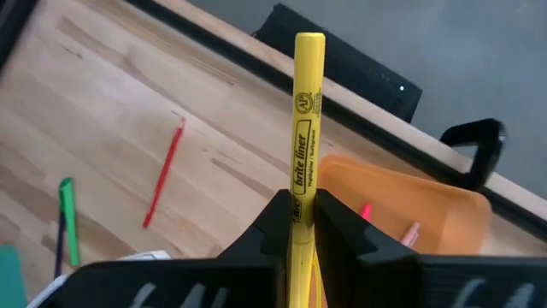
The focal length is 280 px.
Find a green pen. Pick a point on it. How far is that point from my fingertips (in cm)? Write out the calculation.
Where the fingertips would meet: at (304, 201), depth ≈ 10.9 cm
Green pen: at (65, 186), depth ≈ 43.1 cm
Forward = object depth - fingertip depth = 43.1 - 10.9 = 32.2 cm
Right of the fingertips ≈ -34.5 cm
Down from the fingertips ≈ 3.3 cm
Distance = √(forward² + right² + down²) = √(32.2² + (-34.5)² + 3.3²) = 47.3 cm
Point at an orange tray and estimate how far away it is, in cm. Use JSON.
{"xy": [408, 199], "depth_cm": 36.0}
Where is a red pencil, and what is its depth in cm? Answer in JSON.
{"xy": [179, 131], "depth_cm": 41.5}
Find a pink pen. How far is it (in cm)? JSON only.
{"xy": [411, 236], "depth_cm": 35.3}
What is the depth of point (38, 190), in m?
0.452
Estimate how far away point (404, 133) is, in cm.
35.5
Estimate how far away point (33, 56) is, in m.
0.464
